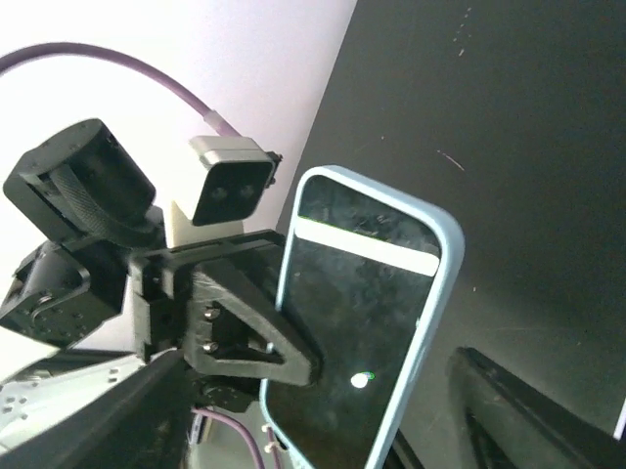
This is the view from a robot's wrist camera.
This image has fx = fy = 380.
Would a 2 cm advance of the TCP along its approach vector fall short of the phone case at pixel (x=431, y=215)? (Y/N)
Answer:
Y
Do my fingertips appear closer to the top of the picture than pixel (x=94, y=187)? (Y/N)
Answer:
N
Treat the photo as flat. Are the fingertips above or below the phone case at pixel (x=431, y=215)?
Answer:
below
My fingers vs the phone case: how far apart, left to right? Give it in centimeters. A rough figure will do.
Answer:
right by 4 cm
